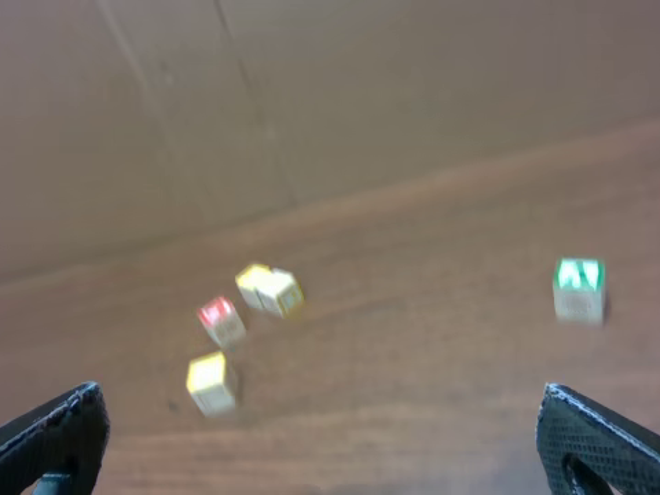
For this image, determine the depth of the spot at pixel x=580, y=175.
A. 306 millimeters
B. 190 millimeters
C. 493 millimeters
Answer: C. 493 millimeters
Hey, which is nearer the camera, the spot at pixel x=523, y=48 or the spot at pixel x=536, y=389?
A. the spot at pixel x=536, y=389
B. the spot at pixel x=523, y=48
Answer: A. the spot at pixel x=536, y=389
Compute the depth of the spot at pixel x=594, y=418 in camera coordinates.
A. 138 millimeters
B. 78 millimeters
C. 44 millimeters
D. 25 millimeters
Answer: B. 78 millimeters
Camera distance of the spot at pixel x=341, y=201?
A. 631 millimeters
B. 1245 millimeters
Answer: A. 631 millimeters
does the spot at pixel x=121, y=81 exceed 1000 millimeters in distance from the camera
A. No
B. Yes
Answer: A. No
